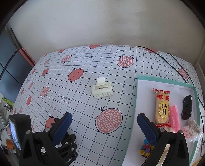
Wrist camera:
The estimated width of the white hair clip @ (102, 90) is 0.052 m.
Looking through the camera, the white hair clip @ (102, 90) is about 0.198 m away.
